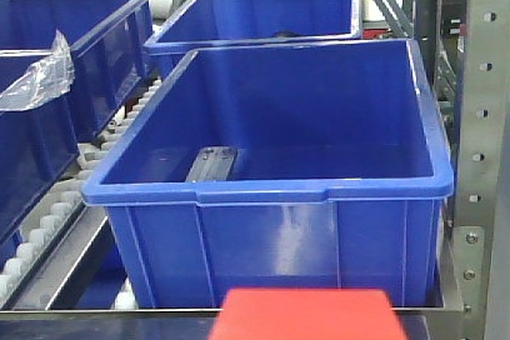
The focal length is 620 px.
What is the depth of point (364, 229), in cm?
59.2
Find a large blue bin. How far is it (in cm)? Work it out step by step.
Position in the image: (334, 193)
Endpoints: (92, 176), (451, 171)
Span in pixels = sqrt((451 - 92)**2 + (176 - 171)**2) = 359 px
Physical span ~ 34.4 cm
Distance = focal length * physical span / span in pixels = 620 * 34.4 / 359 = 59.4 cm
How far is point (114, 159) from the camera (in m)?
0.635
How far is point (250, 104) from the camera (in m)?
0.968
